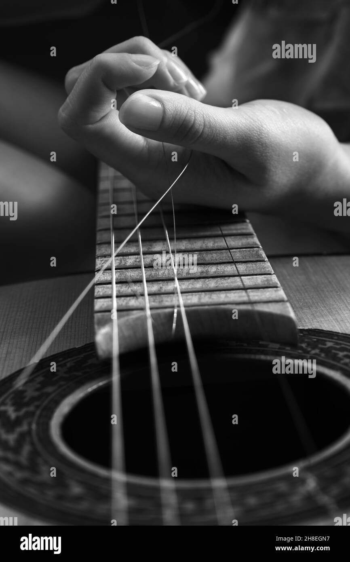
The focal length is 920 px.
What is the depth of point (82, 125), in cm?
34.3
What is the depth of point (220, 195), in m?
0.361
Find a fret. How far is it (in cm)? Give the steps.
Pixel: (194, 299)
Opposite edges: (95, 305), (283, 294)
Apparent size = sqrt((283 - 95)^2 + (305 - 294)^2) = 188 px
Real size: about 6.0 cm
Distance = focal length * real size / apparent size = 920 * 6.0 / 188 = 29.4 cm
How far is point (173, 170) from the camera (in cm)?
36.4
